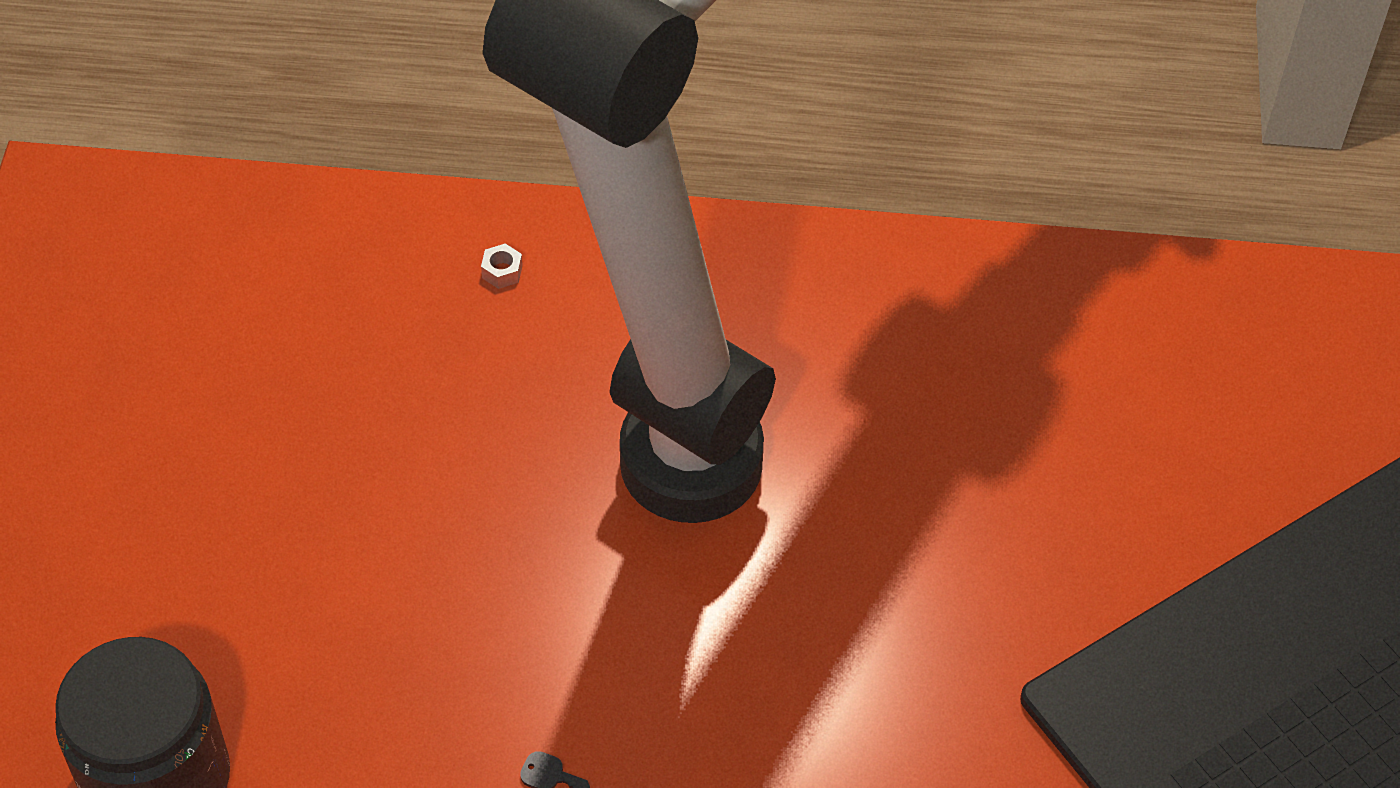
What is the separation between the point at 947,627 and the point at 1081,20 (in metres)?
1.47

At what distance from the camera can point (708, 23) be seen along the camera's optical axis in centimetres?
288.1

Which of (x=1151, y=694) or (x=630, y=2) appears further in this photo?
(x=1151, y=694)

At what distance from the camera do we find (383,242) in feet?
5.72

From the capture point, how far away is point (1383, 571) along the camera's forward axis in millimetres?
1587

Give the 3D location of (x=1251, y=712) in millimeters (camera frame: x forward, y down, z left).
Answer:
(1527, 195, -337)

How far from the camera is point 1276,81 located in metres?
2.73

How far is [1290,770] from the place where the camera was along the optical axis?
1505 millimetres

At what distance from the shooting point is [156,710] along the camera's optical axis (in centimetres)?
141.7

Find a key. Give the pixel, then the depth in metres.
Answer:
(548, 772), 1.507 metres

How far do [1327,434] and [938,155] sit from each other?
1.16m

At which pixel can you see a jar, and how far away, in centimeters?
(139, 719), 141.4 centimeters

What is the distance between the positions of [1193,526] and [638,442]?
1.193ft

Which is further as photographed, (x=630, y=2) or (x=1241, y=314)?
(x=1241, y=314)

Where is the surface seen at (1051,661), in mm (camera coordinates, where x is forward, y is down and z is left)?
(1560, 167, -219)

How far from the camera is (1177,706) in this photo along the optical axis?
5.016ft

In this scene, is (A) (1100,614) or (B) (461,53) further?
(B) (461,53)

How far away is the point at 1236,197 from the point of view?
2741 mm

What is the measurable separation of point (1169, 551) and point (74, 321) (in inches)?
29.50
